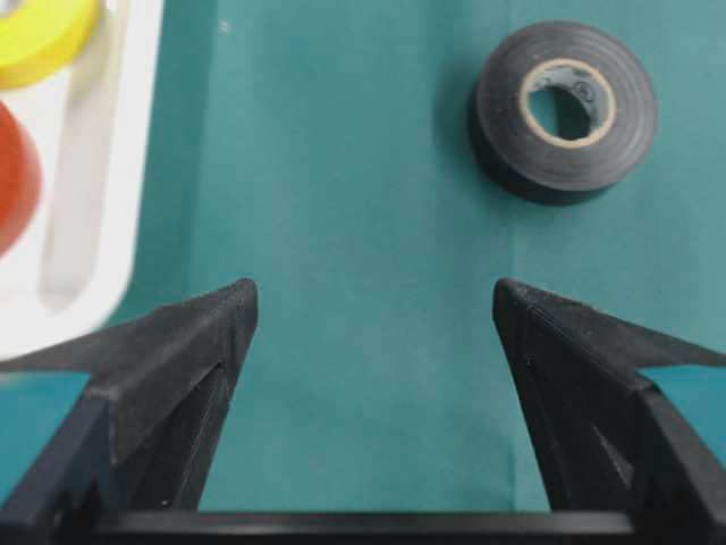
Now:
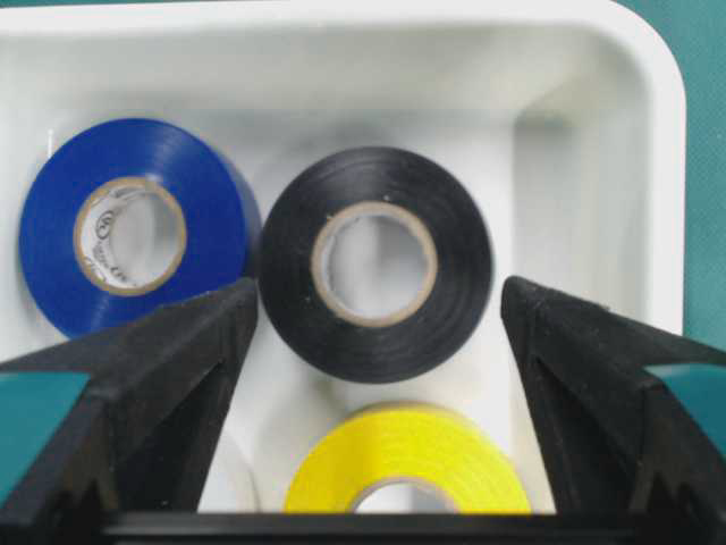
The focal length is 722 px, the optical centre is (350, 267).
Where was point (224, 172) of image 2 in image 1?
out of view
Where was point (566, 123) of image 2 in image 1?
out of view
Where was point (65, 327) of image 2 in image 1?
out of view
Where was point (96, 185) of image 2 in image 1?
out of view
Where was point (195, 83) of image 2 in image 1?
out of view
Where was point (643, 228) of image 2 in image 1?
out of view
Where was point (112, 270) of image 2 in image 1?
out of view
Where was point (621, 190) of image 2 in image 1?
out of view
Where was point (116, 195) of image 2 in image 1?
out of view
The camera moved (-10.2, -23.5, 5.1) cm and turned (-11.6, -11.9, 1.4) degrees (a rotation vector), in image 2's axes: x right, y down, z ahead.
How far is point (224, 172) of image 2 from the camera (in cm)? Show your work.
In image 1: out of view, so can't triangulate
Depth by eye ≈ 22.0 cm
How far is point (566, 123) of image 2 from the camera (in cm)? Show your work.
In image 1: out of view, so can't triangulate
Depth by eye ≈ 22.2 cm
